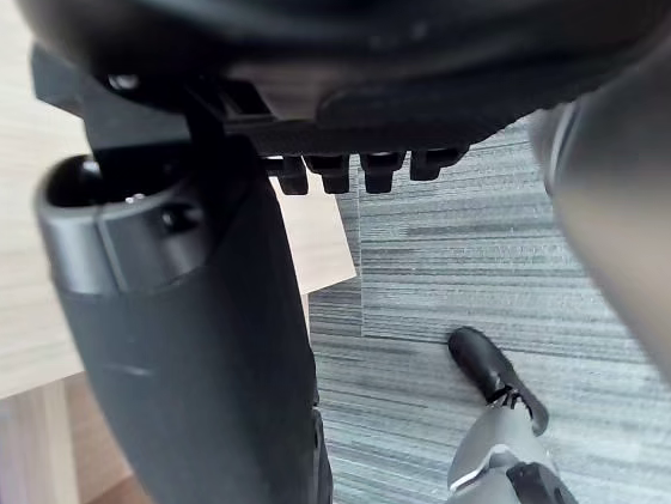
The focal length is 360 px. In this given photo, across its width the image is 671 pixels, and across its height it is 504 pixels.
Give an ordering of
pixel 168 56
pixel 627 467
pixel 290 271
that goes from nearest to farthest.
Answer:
pixel 168 56, pixel 290 271, pixel 627 467

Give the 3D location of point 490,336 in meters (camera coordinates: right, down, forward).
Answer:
(0.259, 0.141, 0.600)

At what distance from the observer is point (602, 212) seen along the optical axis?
114 millimetres

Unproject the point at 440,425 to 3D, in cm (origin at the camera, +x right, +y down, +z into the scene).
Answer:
(19.1, 31.3, 65.3)

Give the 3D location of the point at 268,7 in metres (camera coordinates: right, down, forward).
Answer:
(-0.007, -0.027, 0.040)

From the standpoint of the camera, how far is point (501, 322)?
59.0 centimetres

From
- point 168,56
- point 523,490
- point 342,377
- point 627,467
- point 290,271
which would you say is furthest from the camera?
point 342,377

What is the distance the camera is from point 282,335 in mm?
64

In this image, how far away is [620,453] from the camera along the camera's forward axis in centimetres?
53.2

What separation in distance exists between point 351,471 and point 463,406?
0.936 feet

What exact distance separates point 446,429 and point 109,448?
66.2 cm

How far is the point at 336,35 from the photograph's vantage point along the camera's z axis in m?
0.04

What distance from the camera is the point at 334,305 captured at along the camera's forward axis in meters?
0.73

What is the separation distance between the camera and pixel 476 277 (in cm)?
60.1

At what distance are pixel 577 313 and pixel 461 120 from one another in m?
0.60

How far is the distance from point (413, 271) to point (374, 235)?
0.318ft

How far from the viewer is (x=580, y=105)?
0.12 meters

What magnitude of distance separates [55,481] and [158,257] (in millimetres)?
425

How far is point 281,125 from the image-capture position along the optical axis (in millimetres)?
63

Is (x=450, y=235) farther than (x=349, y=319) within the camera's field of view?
No

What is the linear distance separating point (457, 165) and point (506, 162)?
0.07 metres

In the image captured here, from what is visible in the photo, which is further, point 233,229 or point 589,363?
point 589,363
